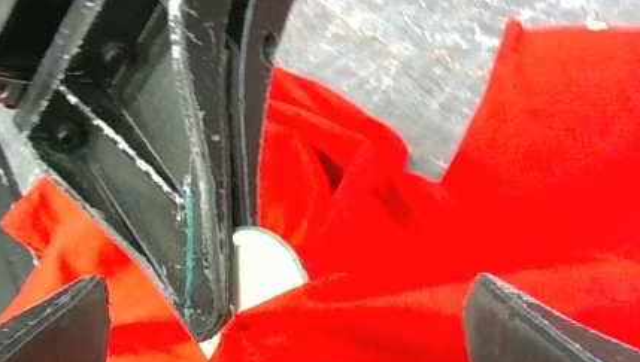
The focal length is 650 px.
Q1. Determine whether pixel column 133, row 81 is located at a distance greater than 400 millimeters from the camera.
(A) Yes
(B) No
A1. B

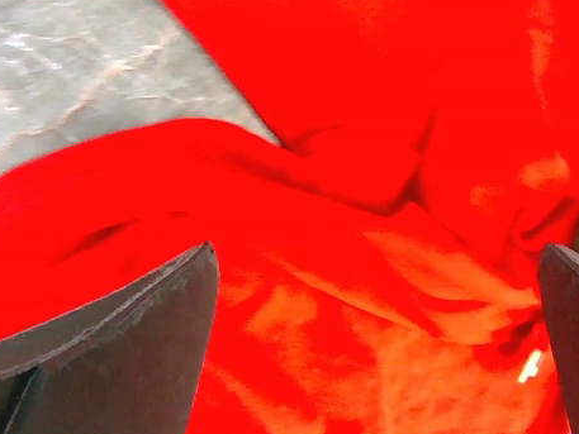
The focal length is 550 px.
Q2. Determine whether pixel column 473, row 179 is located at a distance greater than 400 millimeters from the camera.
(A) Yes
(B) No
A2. B

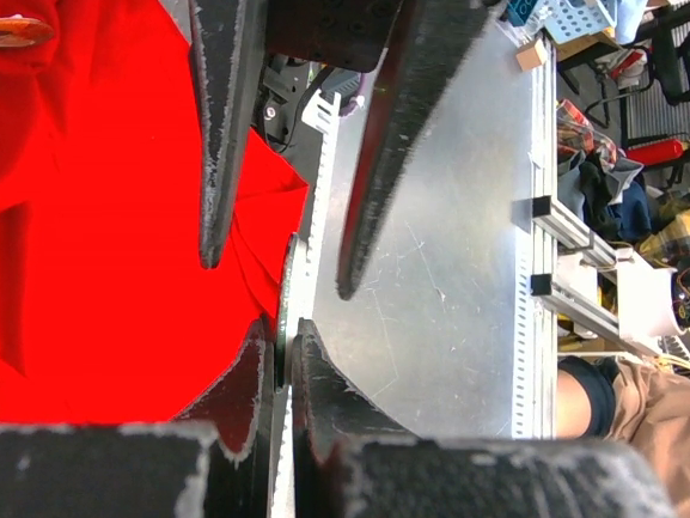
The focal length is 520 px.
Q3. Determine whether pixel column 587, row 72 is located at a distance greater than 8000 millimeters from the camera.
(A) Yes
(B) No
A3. B

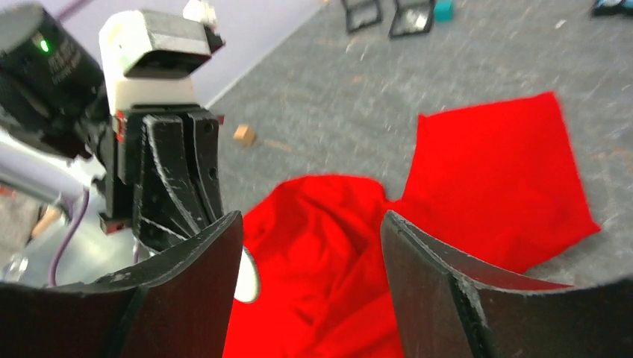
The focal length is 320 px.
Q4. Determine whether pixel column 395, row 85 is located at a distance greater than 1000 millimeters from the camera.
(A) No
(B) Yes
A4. A

